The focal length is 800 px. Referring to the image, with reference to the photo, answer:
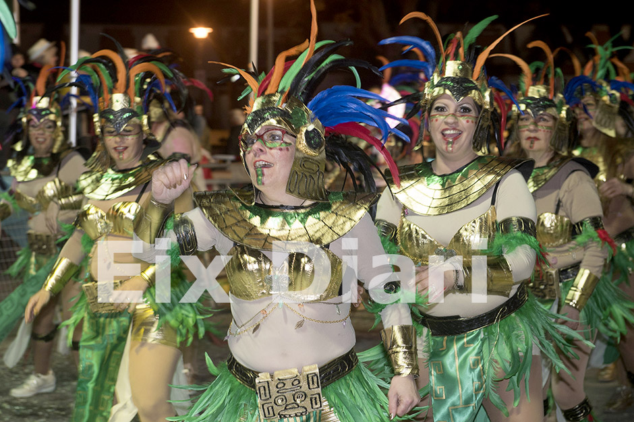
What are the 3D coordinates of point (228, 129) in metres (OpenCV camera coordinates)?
(-1.69, -1.56, 15.38)

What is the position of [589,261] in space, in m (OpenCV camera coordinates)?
(1.67, 0.31, 4.90)

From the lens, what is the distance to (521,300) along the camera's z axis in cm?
367

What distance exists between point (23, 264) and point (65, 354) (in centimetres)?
120

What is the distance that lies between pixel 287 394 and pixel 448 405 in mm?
1038

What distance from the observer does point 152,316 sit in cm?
417

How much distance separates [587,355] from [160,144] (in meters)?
2.89

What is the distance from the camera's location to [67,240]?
4.66 meters

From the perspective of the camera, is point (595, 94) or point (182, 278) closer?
point (182, 278)

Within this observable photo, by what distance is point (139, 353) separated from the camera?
407 centimetres

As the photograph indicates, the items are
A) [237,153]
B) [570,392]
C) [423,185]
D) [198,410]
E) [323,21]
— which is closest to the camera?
[198,410]

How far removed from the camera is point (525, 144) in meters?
5.15

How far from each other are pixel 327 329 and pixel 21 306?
3858mm

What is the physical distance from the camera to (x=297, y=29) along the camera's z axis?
1587cm

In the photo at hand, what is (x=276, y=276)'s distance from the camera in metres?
2.94

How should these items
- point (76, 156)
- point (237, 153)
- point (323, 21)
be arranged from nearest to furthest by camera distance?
point (76, 156) < point (237, 153) < point (323, 21)

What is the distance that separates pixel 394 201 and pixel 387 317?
0.86 m

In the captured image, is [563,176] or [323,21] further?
[323,21]

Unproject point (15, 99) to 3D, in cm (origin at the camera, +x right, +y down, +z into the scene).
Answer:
(-284, -105, 752)

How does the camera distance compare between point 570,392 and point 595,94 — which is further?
point 595,94

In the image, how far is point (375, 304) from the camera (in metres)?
3.15

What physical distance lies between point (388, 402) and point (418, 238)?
0.86 meters

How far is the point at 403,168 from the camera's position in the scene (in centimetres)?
397
